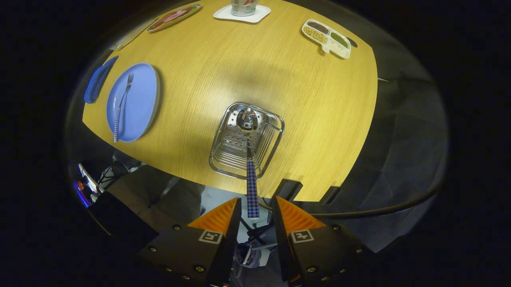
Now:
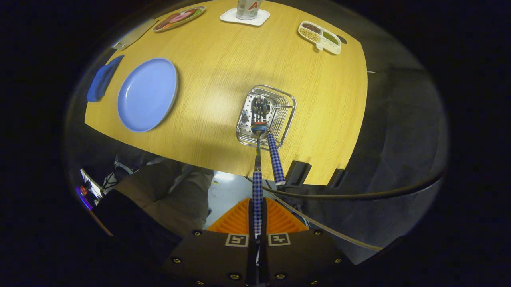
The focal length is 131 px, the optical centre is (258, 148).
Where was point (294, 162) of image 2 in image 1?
[283, 180]
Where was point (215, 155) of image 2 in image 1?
[199, 169]
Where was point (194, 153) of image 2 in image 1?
[178, 166]
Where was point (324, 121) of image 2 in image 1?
[322, 137]
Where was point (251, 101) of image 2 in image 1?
[237, 115]
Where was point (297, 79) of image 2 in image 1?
[295, 87]
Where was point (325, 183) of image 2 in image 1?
[318, 200]
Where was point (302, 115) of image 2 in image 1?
[298, 130]
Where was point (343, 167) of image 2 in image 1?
[339, 185]
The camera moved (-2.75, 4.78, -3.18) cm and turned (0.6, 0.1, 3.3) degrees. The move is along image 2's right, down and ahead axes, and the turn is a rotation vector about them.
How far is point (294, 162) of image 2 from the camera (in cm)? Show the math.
Match in image 1: (283, 180)
Lens distortion: too large to triangulate
Depth by eye ≈ 32.8 cm
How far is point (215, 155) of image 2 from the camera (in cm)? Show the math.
Match in image 1: (199, 169)
Lens distortion: too large to triangulate
Depth by eye ≈ 30.1 cm
